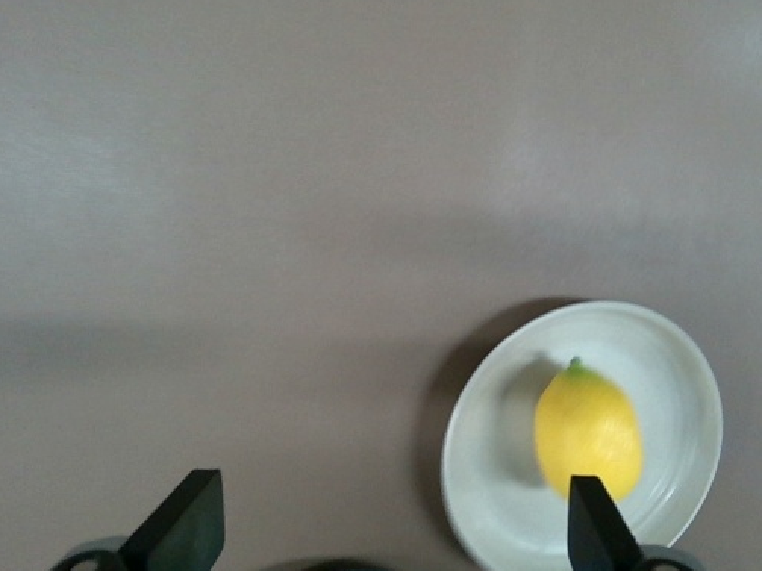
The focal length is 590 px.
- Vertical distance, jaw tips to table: 20.1 centimetres
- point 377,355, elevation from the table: 0.0 centimetres
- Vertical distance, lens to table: 35.5 centimetres
